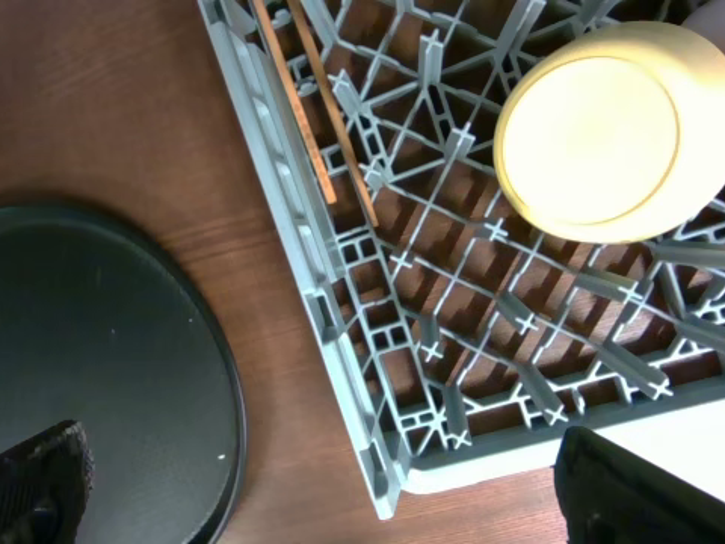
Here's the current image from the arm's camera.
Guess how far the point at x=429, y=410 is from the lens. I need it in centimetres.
36.2 centimetres

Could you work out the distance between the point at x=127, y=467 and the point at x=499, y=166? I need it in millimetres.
388 millimetres

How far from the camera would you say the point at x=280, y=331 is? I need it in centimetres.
38.6 centimetres

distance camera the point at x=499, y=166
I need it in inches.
10.9 inches

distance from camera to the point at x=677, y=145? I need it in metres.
0.234 metres

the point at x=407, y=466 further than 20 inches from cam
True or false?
False

